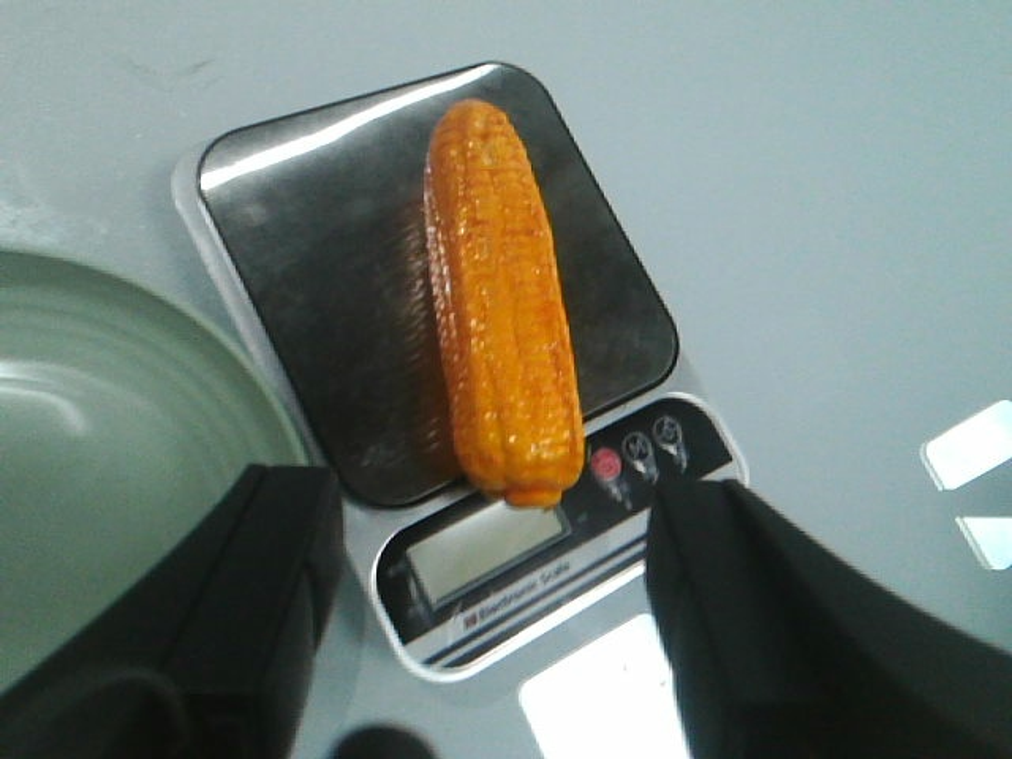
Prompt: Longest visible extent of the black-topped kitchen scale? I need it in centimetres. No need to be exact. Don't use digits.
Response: nineteen centimetres

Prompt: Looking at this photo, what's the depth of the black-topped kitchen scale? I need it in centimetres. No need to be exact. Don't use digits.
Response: twenty-six centimetres

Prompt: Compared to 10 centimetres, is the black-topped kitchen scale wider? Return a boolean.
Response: true

